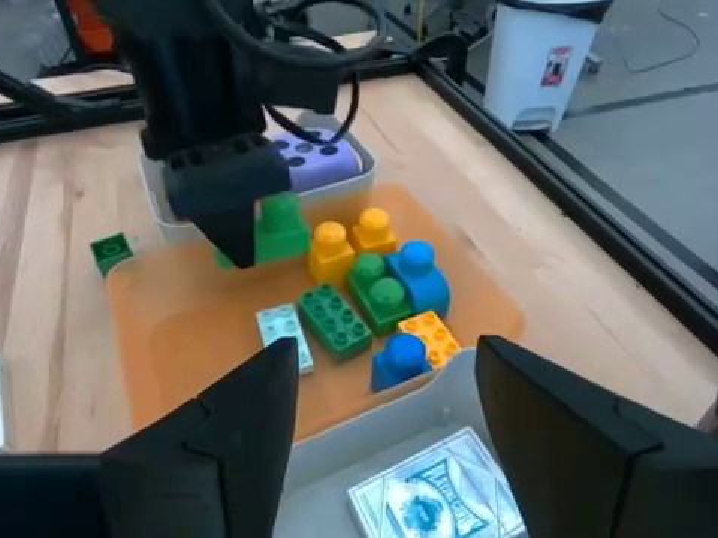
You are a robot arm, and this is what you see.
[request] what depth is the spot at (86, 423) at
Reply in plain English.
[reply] In this image, the depth of the spot at (86, 423) is roughly 0.332 m.
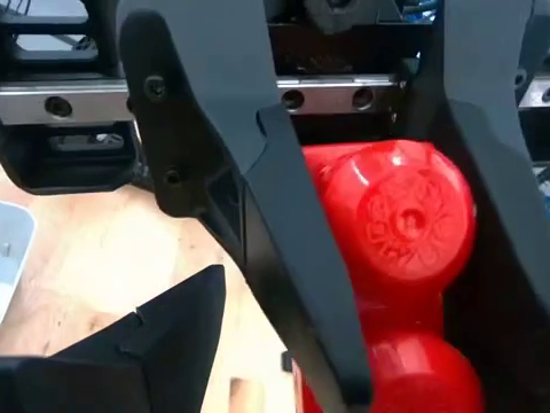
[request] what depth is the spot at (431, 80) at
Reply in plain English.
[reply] In this image, the depth of the spot at (431, 80) is roughly 0.083 m.
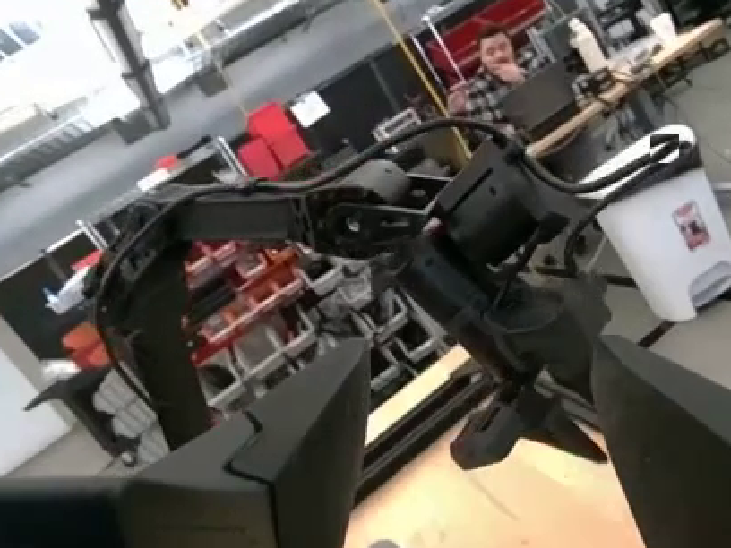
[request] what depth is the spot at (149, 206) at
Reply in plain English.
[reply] In this image, the depth of the spot at (149, 206) is roughly 0.477 m.
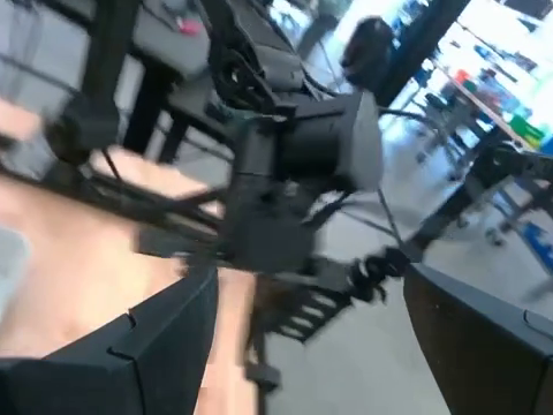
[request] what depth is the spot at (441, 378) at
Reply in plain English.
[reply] In this image, the depth of the spot at (441, 378) is roughly 0.086 m.
